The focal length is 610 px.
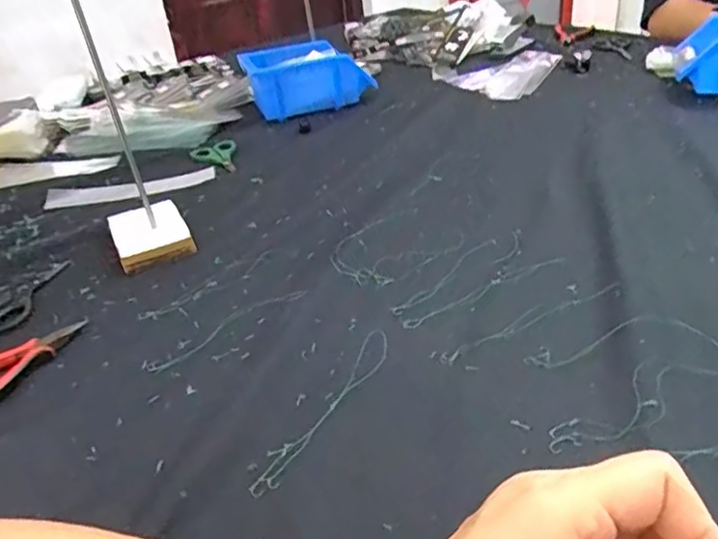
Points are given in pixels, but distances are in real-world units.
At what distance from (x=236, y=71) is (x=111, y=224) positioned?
1.588 ft

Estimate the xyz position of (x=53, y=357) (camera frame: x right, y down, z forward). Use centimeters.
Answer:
(-23.9, 6.9, 47.9)

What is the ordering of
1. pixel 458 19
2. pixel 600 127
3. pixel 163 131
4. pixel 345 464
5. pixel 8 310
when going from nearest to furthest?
1. pixel 345 464
2. pixel 8 310
3. pixel 600 127
4. pixel 163 131
5. pixel 458 19

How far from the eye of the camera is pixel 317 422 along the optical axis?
400 millimetres

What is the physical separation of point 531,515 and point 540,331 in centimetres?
26.5

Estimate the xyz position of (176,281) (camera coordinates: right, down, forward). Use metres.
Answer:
(-0.166, 0.011, 0.556)

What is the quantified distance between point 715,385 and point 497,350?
0.450 ft

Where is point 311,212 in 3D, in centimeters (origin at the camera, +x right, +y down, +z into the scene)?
(-4.9, -5.8, 63.5)

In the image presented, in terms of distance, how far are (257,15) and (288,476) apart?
2333 millimetres

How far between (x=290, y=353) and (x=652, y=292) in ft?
0.911

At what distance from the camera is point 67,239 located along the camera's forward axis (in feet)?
2.117

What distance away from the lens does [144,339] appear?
48.7cm

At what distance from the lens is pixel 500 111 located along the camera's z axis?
2.809ft

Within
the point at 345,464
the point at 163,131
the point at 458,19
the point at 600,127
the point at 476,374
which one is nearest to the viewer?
the point at 345,464

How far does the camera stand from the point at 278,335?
0.478 metres

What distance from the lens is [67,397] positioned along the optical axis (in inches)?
17.47

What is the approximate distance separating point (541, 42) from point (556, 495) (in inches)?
41.76

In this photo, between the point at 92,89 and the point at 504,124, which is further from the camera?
the point at 92,89

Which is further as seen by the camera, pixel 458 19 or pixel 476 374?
pixel 458 19

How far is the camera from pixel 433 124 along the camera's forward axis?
2.737 ft

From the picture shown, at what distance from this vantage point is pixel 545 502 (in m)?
0.197

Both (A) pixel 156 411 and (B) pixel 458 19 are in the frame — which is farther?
(B) pixel 458 19

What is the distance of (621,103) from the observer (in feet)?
2.728
